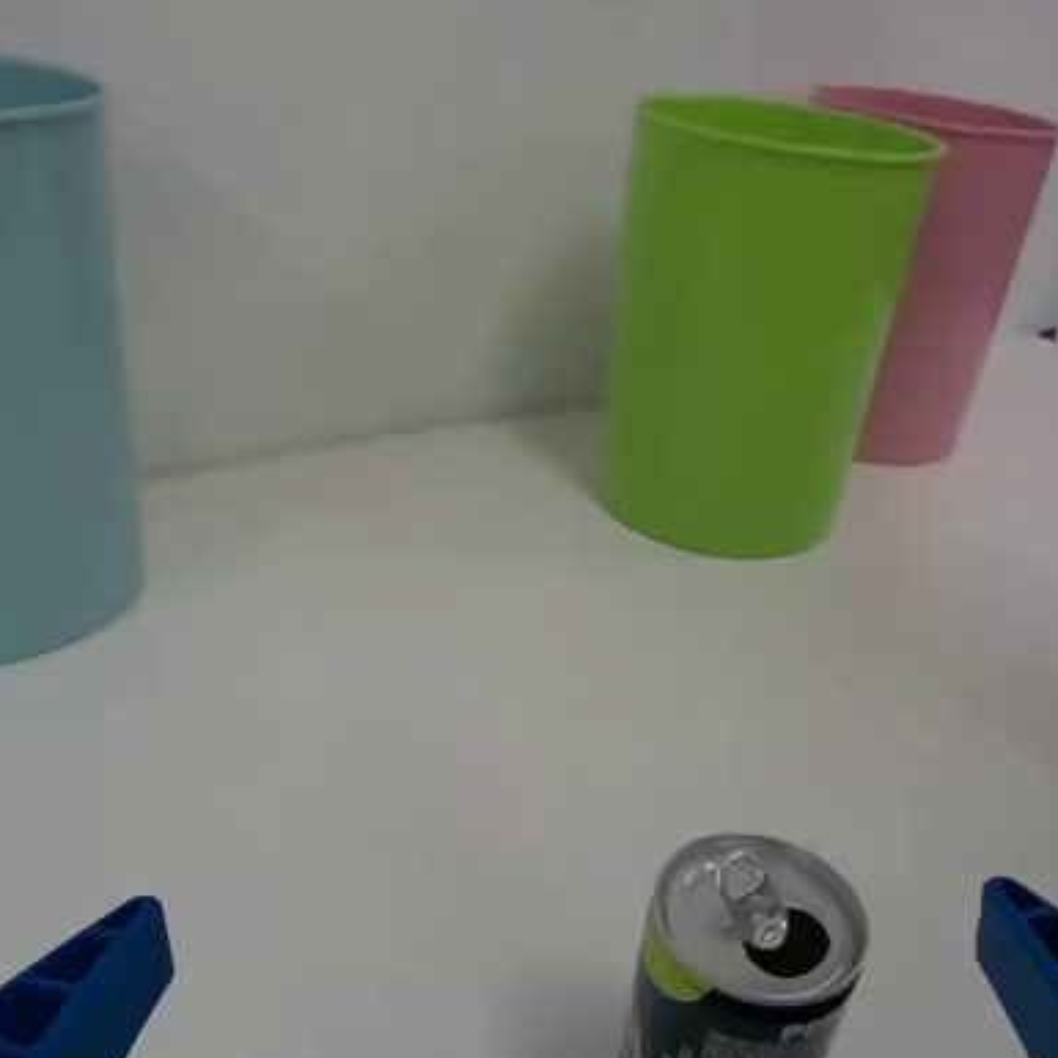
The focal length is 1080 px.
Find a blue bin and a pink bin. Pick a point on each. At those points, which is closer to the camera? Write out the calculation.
Blue bin: at (31, 479), depth ≈ 44.3 cm
Pink bin: at (979, 210), depth ≈ 66.7 cm
Comparison: 44.3 < 66.7
Closer to the camera: blue bin
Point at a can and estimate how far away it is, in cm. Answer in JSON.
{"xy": [740, 979], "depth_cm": 24.5}
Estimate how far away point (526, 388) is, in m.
0.76
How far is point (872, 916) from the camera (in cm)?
40.1
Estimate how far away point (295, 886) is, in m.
0.39
